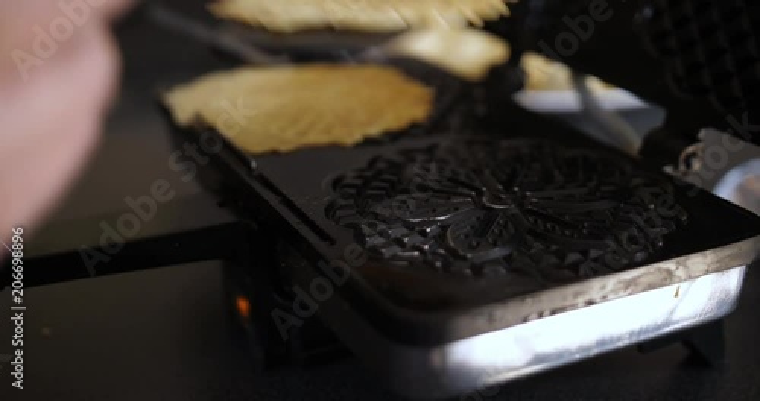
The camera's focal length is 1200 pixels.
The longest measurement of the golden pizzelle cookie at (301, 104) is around 12.2cm.
